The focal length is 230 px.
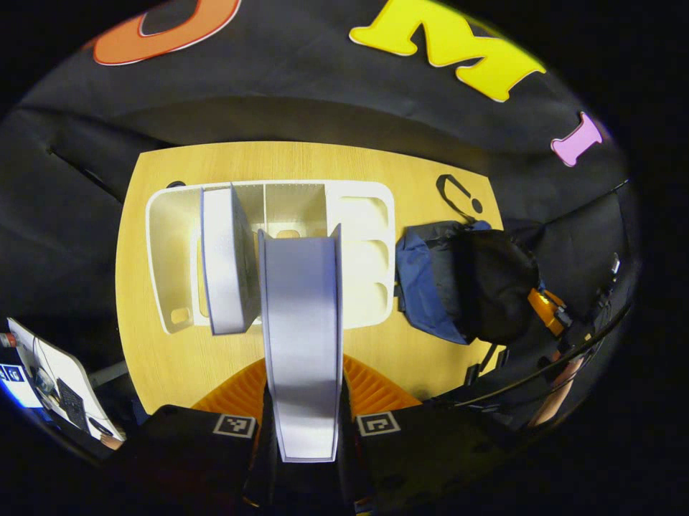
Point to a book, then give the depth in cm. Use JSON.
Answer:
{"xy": [302, 337], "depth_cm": 9.7}

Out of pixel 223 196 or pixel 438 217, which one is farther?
pixel 438 217

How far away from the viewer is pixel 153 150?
37.1cm

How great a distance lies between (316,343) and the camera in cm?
9.8

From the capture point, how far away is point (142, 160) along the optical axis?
36.0 cm

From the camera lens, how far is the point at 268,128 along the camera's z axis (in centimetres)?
41.0

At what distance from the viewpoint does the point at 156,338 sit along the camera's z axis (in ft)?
1.102

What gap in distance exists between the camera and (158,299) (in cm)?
24.8

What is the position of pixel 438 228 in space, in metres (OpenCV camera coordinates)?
(0.233, -0.081, 0.520)

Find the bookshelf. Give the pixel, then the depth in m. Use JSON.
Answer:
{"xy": [166, 251], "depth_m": 0.288}

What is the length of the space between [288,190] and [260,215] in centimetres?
10.0

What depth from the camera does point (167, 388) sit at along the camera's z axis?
0.323 metres

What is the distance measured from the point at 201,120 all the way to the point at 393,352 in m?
0.748

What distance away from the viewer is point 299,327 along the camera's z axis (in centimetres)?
9.7

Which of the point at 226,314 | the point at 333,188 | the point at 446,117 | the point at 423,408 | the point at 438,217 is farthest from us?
the point at 438,217

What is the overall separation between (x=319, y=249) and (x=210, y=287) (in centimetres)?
13.2

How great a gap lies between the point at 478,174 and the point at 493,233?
41.0cm

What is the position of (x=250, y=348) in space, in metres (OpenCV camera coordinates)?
(-0.191, 0.219, 0.411)

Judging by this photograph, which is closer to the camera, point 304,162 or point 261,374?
point 261,374
